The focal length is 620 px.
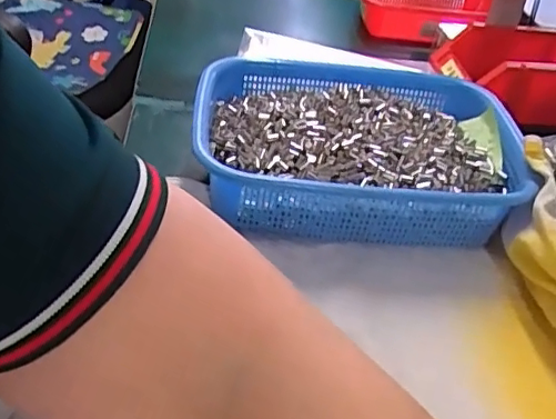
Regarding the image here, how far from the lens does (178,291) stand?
0.177 m

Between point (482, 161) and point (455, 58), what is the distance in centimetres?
23.6

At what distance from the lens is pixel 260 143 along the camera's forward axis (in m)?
0.532

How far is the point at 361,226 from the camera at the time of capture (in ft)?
1.665

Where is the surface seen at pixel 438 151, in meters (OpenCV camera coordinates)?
(0.142, -0.051, 0.550)

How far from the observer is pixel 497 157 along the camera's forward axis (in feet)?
1.847

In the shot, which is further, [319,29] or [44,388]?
[319,29]

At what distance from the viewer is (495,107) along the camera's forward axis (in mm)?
602

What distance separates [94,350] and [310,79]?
486 millimetres

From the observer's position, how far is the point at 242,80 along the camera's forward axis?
0.614m

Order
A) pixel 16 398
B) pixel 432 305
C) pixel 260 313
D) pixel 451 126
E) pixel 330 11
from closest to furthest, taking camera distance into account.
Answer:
1. pixel 260 313
2. pixel 16 398
3. pixel 432 305
4. pixel 451 126
5. pixel 330 11

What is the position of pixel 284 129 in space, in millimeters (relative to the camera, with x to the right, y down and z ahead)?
(6, -70, 546)

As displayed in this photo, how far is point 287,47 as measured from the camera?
0.780 metres

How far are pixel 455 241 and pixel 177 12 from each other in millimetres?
890

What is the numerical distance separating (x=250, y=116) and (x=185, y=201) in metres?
0.372

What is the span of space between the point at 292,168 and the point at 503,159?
0.643 feet

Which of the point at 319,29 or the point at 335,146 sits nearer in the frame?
the point at 335,146

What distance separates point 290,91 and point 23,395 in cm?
47.9

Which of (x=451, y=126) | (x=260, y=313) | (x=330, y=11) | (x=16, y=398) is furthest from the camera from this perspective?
(x=330, y=11)

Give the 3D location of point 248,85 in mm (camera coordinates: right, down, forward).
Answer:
(-30, -124, 616)

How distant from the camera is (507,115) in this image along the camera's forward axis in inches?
22.98

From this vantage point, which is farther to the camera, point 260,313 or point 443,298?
point 443,298

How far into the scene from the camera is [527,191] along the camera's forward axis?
1.594ft
